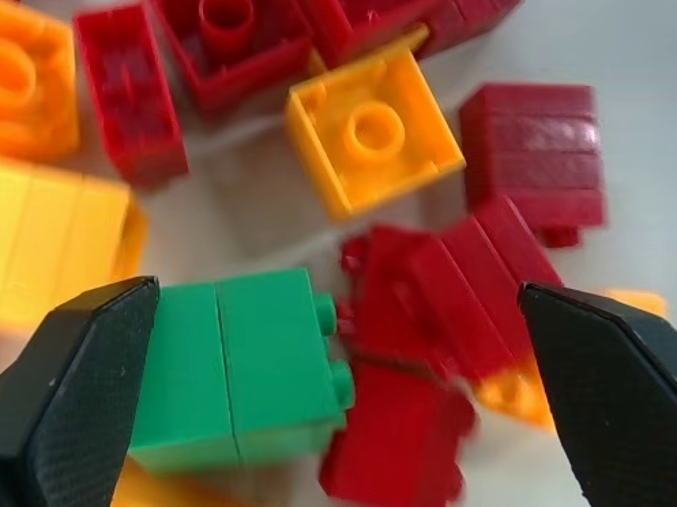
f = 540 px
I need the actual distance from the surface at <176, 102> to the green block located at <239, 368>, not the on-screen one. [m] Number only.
0.080
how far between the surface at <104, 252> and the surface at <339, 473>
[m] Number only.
0.069
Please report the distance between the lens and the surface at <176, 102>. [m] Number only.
0.142
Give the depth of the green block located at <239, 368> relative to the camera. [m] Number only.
0.098
